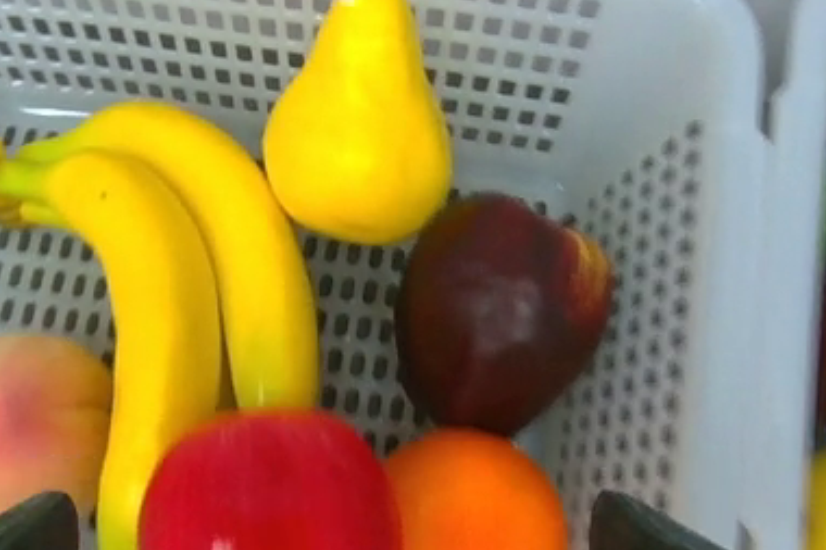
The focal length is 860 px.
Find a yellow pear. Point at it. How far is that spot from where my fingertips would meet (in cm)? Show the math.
Where the fingertips would meet: pixel (332, 512), depth: about 14.9 cm
Yellow pear: pixel (355, 111), depth: about 28.6 cm
Forward = object depth - fingertip depth = 28.6 - 14.9 = 13.7 cm
Right of the fingertips: about 0.4 cm
Down from the fingertips: about -11.6 cm
Total distance = sqrt(forward^2 + right^2 + down^2) = sqrt(13.7^2 + 0.4^2 + (-11.6)^2) = 18.0 cm
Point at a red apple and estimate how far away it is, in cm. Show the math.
Pixel: (268, 527)
Edge pixels: (139, 537), (397, 525)
Apparent span = sqrt((397 - 139)^2 + (537 - 525)^2) = 258 px
True span: about 7.4 cm
Depth = focal length * true span / apparent span = 860 * 7.4 / 258 = 24.7 cm
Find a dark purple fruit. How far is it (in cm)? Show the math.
Pixel: (496, 309)
Edge pixels: (446, 425), (543, 216)
Apparent span = sqrt((543 - 446)^2 + (425 - 216)^2) = 230 px
True span: about 8.0 cm
Depth = focal length * true span / apparent span = 860 * 8.0 / 230 = 29.9 cm
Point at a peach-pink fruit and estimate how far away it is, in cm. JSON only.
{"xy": [7, 422], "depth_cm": 28.2}
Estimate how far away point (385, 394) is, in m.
0.349
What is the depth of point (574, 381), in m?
0.313
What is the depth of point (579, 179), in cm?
35.3
